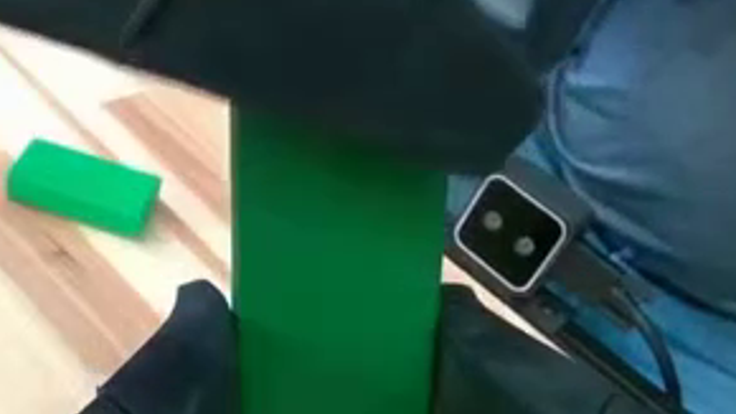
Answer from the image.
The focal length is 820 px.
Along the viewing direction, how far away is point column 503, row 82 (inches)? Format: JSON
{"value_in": 3}
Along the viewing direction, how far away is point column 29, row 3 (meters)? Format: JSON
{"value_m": 0.07}
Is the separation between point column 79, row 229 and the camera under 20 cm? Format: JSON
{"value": false}
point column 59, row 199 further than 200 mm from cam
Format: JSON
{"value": true}
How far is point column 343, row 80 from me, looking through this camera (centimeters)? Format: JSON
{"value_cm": 8}
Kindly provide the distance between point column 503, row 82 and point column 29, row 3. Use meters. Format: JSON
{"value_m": 0.04}
